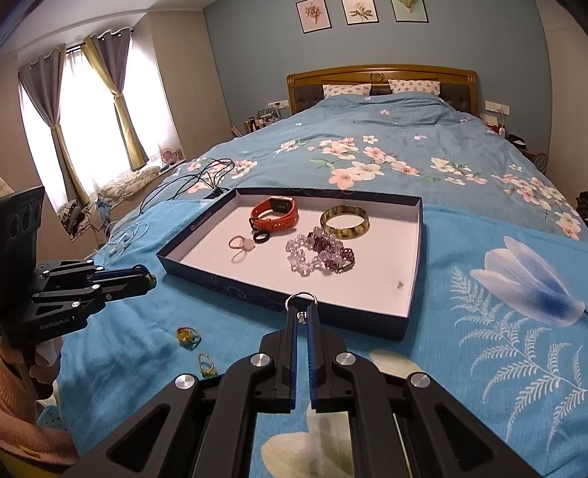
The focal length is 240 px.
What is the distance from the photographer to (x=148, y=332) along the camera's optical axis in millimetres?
214

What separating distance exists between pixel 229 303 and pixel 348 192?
0.683ft

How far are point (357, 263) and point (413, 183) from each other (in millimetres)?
380

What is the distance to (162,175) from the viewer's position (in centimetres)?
211.8

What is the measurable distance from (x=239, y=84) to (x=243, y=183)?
2480 millimetres

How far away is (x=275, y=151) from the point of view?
954mm

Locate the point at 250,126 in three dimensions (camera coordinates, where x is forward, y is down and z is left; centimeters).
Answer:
(237.7, -121.4, 47.5)

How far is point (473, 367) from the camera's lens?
0.405ft

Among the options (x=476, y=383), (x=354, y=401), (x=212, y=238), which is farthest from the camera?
(x=212, y=238)

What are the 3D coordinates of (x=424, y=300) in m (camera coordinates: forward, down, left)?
(0.188, 0.054, -0.116)

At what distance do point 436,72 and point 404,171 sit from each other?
1.709 m

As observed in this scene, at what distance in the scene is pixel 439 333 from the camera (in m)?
0.157

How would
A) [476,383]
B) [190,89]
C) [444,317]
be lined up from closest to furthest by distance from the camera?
[476,383]
[444,317]
[190,89]

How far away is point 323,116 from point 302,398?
1.693m

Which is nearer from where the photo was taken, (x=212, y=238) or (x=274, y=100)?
(x=212, y=238)

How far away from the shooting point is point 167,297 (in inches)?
10.13

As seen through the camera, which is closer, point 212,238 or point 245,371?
point 245,371

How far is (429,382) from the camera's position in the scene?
0.189 ft

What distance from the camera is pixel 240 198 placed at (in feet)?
1.342

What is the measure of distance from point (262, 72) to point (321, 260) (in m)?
2.723

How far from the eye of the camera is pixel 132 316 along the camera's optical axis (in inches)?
9.33

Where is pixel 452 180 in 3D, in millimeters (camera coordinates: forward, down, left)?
(537, -165, -427)

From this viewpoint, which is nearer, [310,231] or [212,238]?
[310,231]
